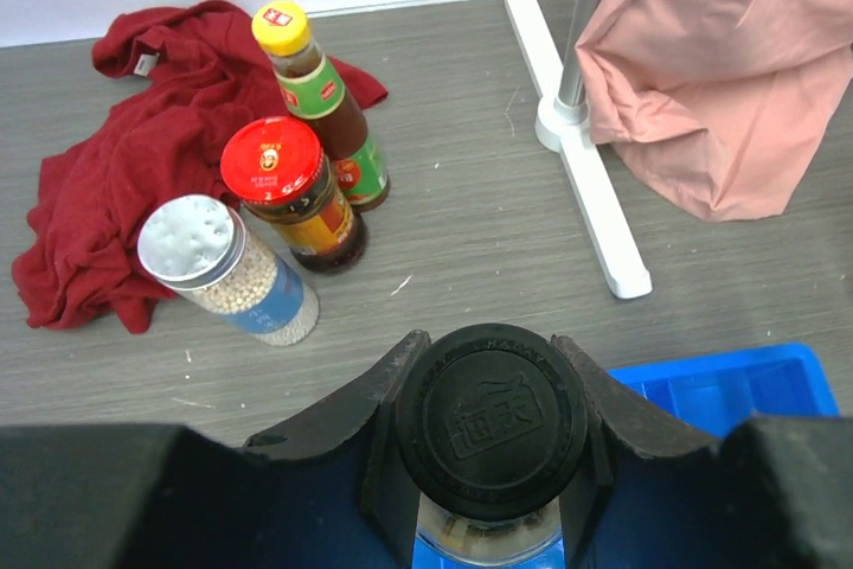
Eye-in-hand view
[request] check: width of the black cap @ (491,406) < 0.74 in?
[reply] nope
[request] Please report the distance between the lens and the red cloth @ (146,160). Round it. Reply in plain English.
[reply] Somewhere near 17 in.
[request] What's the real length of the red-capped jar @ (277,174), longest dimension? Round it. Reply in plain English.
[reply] It measures roughly 5 in.
